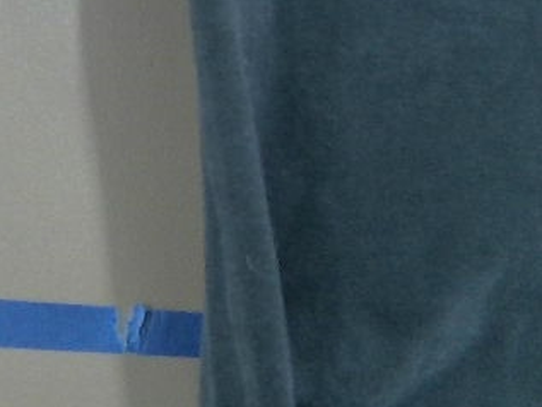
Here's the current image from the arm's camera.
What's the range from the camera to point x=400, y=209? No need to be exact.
The depth is 19 cm.

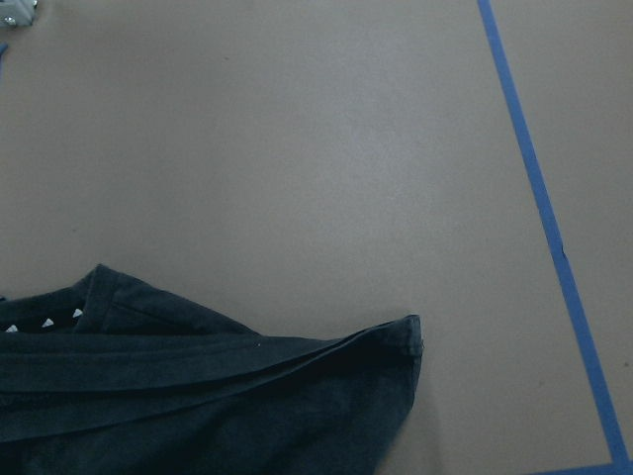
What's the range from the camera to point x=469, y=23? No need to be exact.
The depth is 37 cm.

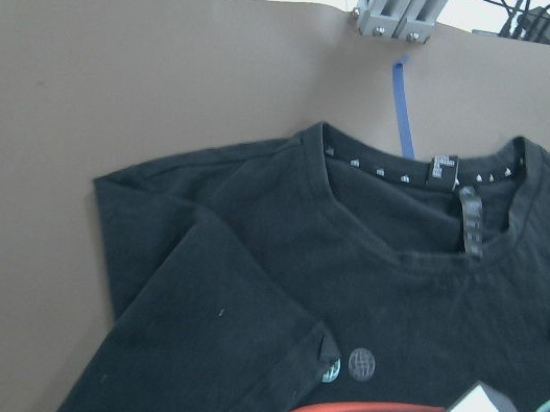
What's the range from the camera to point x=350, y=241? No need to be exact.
The depth is 34 cm.

